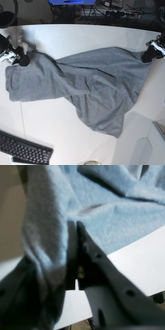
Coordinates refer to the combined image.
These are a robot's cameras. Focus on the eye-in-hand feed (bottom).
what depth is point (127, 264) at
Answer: about 0.281 meters
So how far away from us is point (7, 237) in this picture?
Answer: about 0.184 meters
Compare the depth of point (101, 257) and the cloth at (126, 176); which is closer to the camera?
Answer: point (101, 257)
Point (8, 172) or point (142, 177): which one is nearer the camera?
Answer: point (8, 172)
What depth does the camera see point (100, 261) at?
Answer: about 0.084 meters
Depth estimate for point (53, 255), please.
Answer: about 0.095 meters
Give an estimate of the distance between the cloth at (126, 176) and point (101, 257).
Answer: about 0.190 meters
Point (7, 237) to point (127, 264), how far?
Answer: about 0.195 meters
